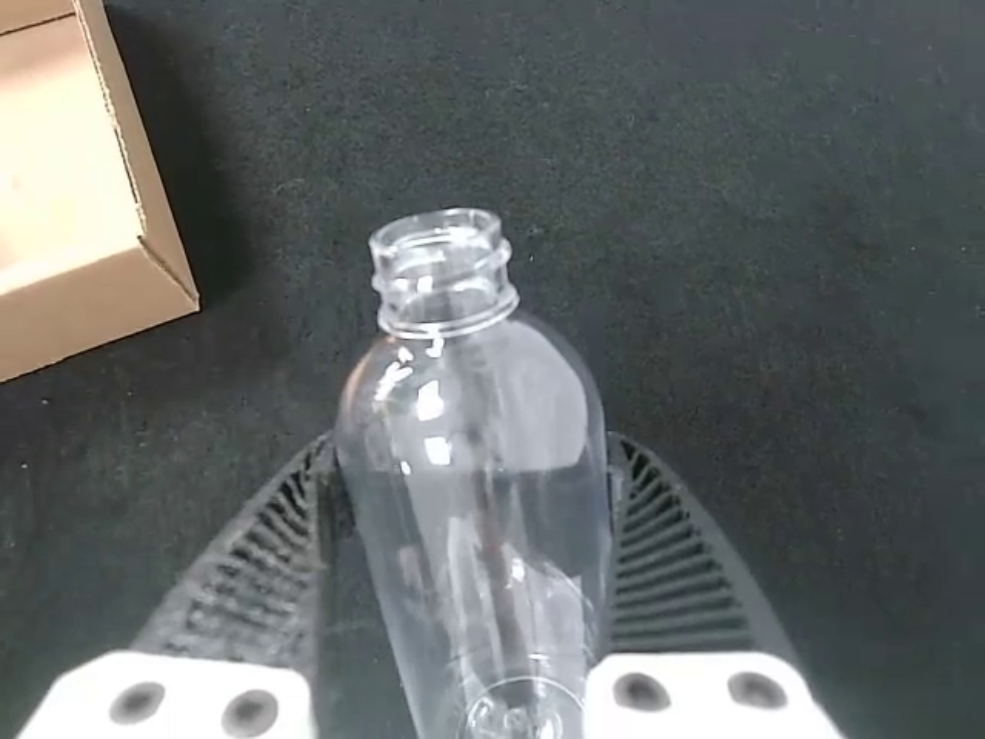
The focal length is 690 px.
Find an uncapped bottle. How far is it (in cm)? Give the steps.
Pixel: (462, 384)
Edges: (343, 477), (606, 471)
Size in pixels = √((606 − 343)² + (477 − 471)²) = 263 px
Actual size ≈ 4.8 cm
Depth = focal length × actual size / size in pixels = 690 × 4.8 / 263 = 12.6 cm
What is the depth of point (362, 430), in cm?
12.4
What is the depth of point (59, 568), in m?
0.226
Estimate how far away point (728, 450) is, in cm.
23.7
